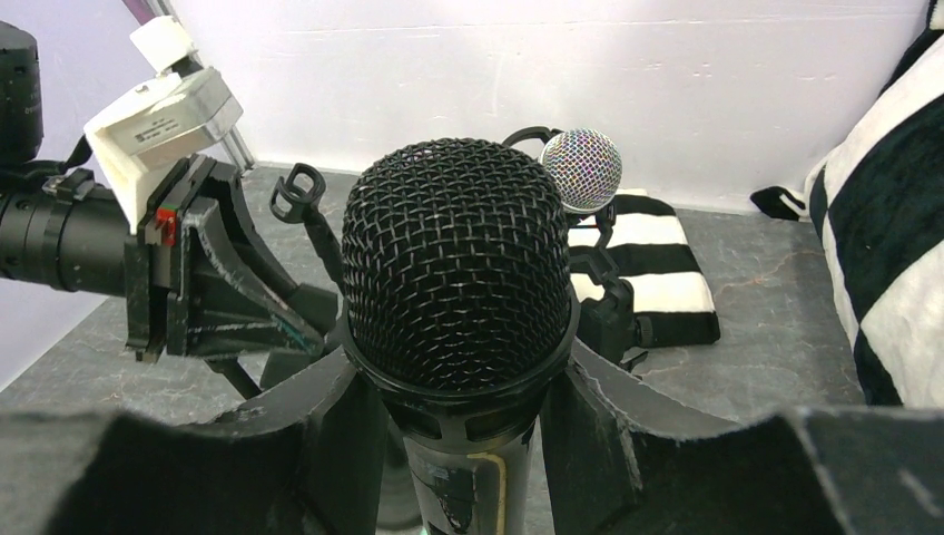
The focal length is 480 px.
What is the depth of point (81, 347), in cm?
65.3
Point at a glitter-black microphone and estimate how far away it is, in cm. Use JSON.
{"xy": [460, 317], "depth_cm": 8.5}
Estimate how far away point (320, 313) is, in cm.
30.8
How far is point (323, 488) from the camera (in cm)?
7.3
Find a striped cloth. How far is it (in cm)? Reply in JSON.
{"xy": [647, 247], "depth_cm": 58.4}
